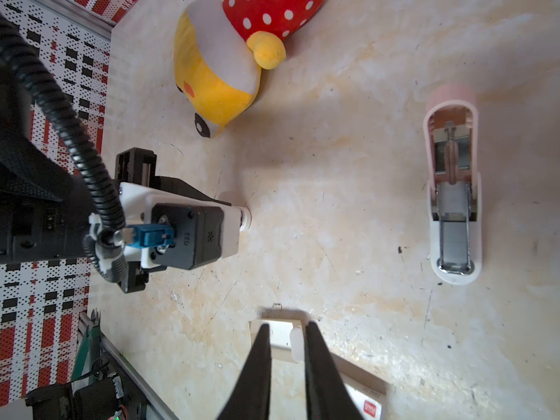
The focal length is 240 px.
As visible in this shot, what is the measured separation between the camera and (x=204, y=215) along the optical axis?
12.6 centimetres

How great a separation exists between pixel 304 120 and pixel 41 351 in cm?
84.7

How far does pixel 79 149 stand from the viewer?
3.95 inches

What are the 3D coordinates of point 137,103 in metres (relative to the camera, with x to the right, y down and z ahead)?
(-0.301, -0.212, 0.500)

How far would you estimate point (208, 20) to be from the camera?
221mm

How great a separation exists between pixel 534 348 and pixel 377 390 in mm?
104

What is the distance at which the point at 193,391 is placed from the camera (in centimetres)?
33.1

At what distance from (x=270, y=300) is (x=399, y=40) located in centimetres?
25.2

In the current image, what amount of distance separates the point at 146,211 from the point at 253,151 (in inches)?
6.54

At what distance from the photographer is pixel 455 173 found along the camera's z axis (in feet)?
0.446

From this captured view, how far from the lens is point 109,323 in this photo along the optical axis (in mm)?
531

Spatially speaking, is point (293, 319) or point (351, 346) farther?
point (293, 319)

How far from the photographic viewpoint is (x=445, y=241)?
14.7cm

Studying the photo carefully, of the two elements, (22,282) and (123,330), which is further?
(22,282)

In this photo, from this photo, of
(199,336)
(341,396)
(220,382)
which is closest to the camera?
(341,396)

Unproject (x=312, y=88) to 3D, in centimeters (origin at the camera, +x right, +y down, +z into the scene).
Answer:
(3.3, -11.4, 23.2)

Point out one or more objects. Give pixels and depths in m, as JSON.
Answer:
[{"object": "yellow plush toy", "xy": [216, 83], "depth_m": 0.228}]

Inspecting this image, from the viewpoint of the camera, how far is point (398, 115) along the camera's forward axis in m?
0.182
